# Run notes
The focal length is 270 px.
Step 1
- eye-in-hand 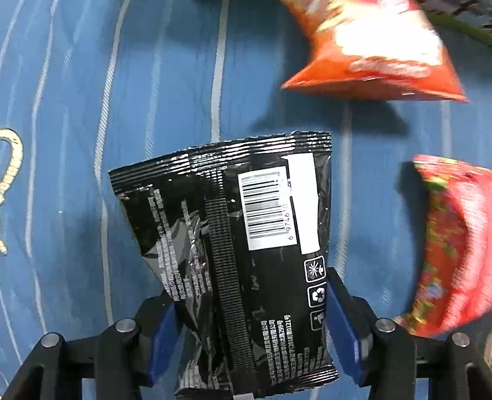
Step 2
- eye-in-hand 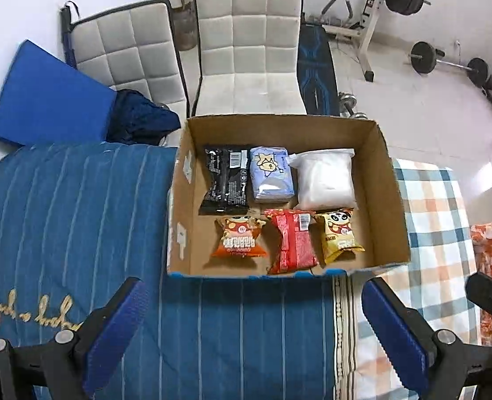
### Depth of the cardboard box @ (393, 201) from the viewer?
Approx. 37.8 cm.

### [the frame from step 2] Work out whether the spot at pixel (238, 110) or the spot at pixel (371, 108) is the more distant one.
The spot at pixel (371, 108).

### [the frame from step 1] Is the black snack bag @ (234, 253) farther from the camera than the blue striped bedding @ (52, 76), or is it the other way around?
The blue striped bedding.

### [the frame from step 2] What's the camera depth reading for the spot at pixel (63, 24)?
Approx. 61.0 cm.

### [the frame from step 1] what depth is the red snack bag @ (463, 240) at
Approx. 9.9 cm.

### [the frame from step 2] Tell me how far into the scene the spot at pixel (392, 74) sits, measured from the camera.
Approx. 168.5 cm.

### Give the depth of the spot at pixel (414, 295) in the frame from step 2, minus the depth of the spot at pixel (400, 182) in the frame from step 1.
27.7 cm.

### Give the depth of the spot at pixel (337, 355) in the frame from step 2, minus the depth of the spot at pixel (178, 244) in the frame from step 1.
27.8 cm.

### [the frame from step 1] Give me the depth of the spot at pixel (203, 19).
Approx. 11.8 cm.

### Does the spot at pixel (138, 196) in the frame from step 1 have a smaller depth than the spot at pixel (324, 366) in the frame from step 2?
Yes.

